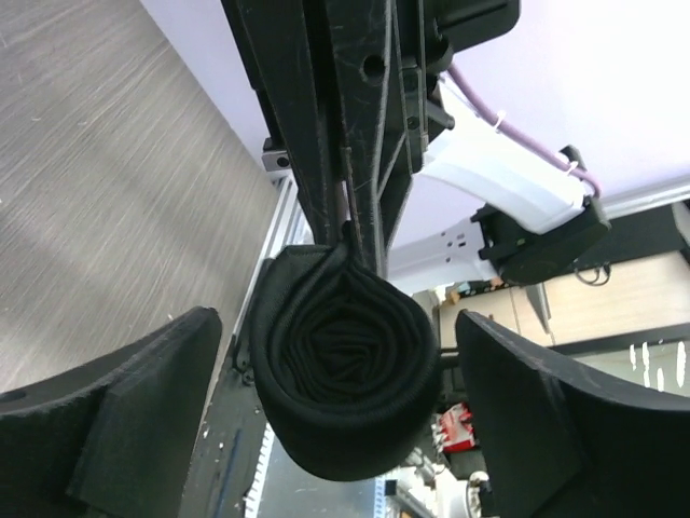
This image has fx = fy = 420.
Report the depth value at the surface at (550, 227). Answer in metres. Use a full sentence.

The photo places the surface at (550, 227) at a depth of 0.396 metres.

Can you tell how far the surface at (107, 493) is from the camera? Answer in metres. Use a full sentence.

Relative to the camera, the surface at (107, 493) sits at a depth of 0.077 metres.

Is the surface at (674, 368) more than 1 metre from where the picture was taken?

Yes.

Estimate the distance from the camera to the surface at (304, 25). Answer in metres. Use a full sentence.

The camera sees the surface at (304, 25) at a depth of 0.136 metres.

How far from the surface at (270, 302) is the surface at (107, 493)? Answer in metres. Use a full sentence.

As the crow flies, the surface at (107, 493) to the surface at (270, 302) is 0.058 metres.

